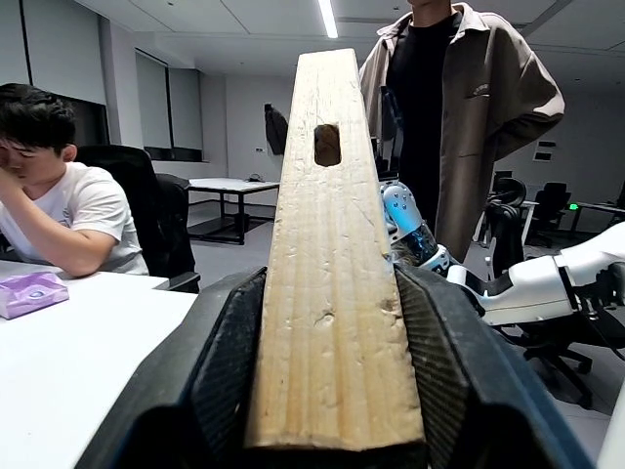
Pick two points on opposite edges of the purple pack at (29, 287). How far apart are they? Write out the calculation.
Physical size ≈ 9.0 cm
Opposite edges: (26, 274), (36, 311)
Size in pixels = √((36 - 26)² + (311 - 274)²) = 38 px
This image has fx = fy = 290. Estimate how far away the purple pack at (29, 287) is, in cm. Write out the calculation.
Depth = focal length × physical size / size in pixels = 290 × 9.0 / 38 = 68.7 cm
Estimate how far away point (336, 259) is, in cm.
8.8
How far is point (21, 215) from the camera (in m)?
0.740
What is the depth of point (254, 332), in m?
0.075
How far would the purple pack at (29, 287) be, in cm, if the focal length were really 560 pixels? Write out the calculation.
Depth = focal length × physical size / size in pixels = 560 × 9.0 / 38 = 132.6 cm
